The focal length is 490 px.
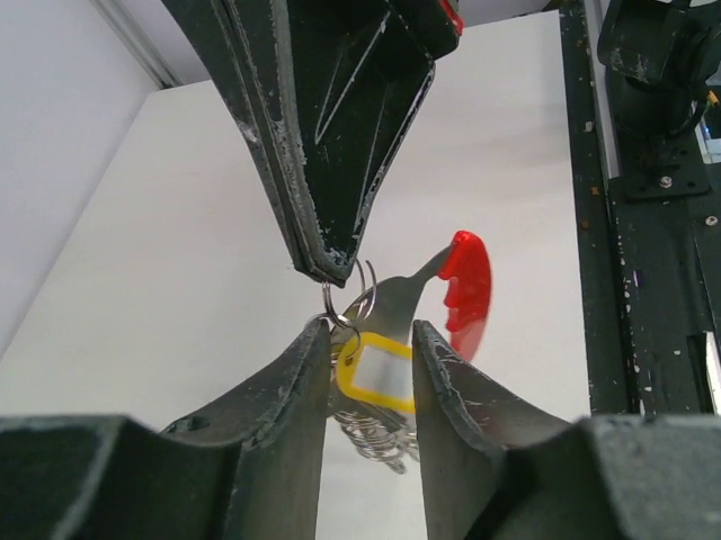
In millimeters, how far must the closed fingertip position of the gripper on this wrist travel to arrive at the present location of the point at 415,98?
75

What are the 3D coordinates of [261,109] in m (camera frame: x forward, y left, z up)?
(0.126, 0.025, 0.041)

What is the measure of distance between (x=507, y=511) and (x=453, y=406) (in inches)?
1.26

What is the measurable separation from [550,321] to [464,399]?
37.0 cm

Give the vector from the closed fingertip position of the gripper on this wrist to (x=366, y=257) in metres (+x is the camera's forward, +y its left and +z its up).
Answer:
(0.377, -0.004, 0.032)

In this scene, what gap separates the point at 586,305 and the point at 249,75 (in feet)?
1.251

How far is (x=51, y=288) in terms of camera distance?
680 millimetres

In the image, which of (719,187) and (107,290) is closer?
(719,187)

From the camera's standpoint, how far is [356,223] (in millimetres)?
139

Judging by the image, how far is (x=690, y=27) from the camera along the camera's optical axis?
362 mm

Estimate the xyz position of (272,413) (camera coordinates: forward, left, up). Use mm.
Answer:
(79, 14, -23)

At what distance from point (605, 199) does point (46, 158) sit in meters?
0.745

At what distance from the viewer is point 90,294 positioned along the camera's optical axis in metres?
0.647

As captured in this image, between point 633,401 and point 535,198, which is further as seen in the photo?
point 535,198

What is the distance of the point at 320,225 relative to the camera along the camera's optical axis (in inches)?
5.06

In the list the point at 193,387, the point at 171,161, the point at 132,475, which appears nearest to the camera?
the point at 132,475

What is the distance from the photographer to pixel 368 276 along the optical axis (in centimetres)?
50.9

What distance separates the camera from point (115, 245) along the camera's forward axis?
68.3 centimetres

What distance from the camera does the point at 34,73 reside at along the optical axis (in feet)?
2.299

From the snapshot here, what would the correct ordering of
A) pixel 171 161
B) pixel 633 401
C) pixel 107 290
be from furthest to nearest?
pixel 171 161 → pixel 107 290 → pixel 633 401

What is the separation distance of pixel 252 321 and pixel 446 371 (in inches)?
17.82

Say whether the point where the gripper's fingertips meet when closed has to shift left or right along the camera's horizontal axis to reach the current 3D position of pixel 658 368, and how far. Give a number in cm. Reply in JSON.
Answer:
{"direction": "right", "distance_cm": 23.0}

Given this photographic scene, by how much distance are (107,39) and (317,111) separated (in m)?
0.870

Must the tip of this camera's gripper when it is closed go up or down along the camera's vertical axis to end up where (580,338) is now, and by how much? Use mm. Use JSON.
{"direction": "down", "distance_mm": 40}

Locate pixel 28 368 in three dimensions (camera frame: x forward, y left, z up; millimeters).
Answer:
(610, 412, -123)

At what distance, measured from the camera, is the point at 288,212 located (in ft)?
0.422

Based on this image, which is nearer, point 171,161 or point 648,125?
point 648,125
